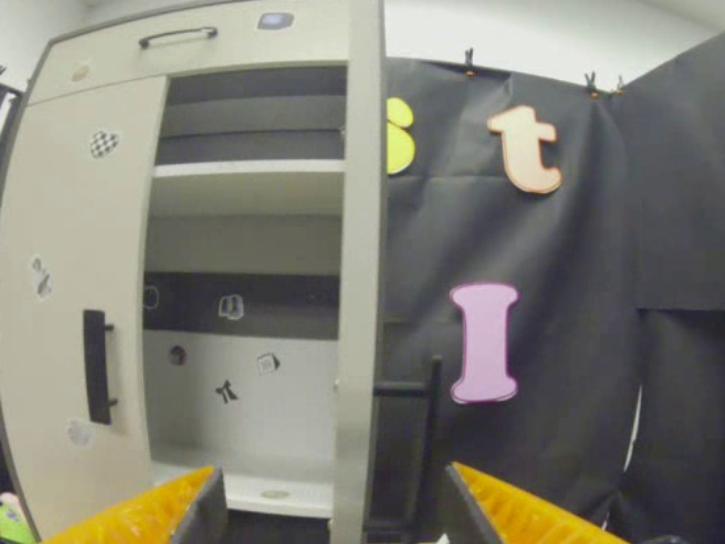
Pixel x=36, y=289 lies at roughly 0.411 m from the camera.
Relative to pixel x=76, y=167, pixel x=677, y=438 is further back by 0.309 m.
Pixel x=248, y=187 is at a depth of 0.499 m.
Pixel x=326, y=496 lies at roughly 0.492 m from the camera.
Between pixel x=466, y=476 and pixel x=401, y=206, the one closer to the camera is pixel x=466, y=476.
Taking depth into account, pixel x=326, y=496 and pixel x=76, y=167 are 0.589 m apart.
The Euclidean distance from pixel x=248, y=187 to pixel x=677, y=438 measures 1.090 m.
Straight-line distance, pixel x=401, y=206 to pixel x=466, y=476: 0.889 m.
